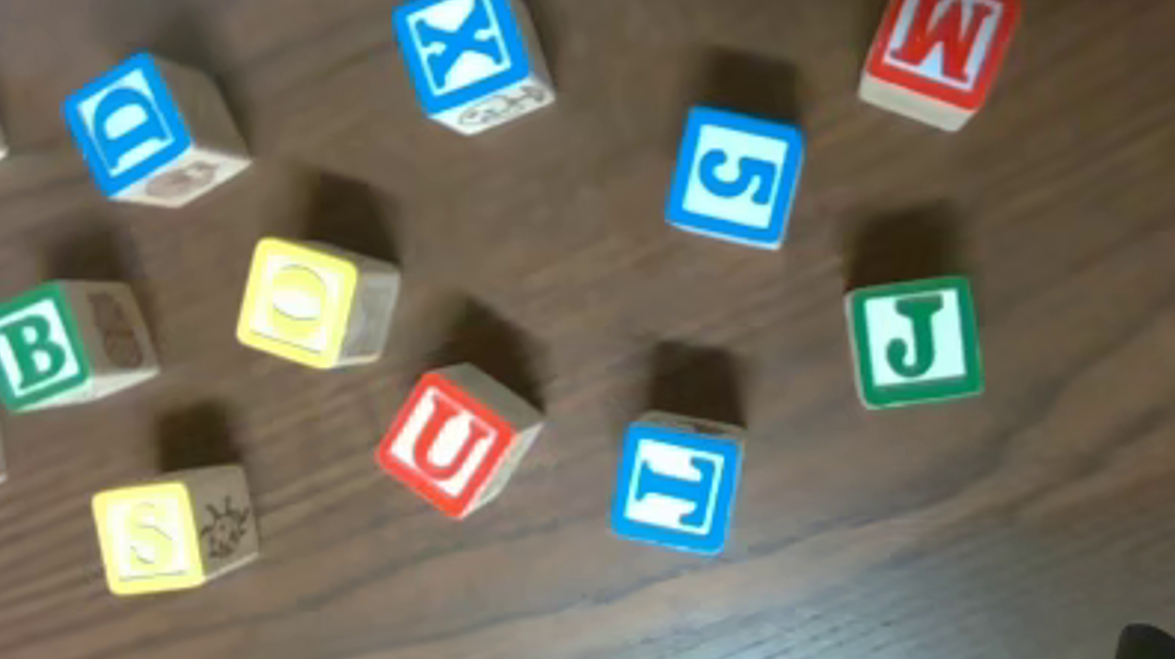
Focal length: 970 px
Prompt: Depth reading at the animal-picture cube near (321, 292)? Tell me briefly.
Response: 25.9 centimeters from the camera.

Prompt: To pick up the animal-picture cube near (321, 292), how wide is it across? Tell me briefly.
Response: About 3.9 centimeters.

